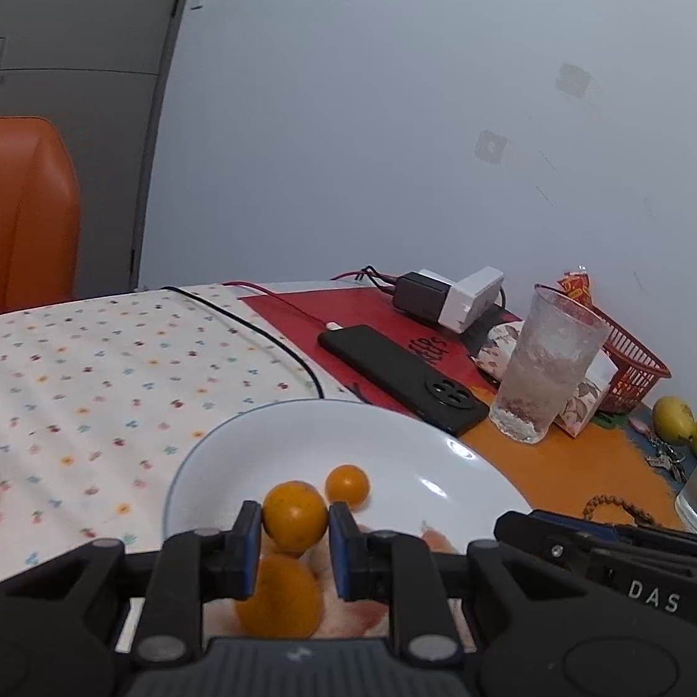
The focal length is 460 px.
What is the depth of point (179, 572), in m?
0.09
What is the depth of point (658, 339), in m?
0.55
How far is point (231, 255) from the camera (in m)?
1.36
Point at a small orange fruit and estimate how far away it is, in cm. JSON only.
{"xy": [294, 514], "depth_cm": 14.8}
